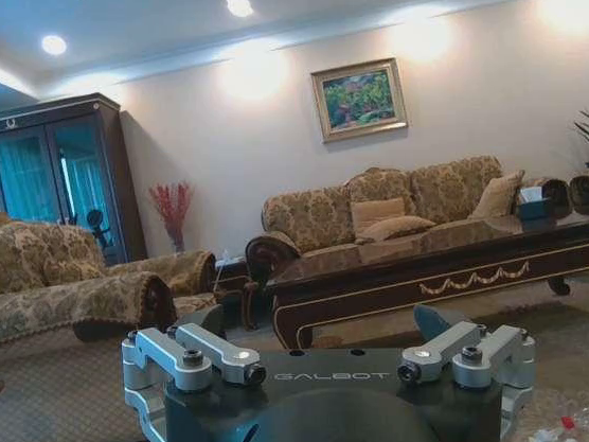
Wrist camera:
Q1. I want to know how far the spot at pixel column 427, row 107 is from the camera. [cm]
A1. 380.4 cm

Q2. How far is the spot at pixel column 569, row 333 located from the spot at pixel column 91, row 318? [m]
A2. 1.965 m

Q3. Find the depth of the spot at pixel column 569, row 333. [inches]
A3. 72.7 in

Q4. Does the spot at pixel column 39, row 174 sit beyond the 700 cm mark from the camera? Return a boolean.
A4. false

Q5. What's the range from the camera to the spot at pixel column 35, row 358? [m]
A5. 1.583 m

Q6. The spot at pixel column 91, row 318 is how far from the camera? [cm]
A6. 139.0 cm

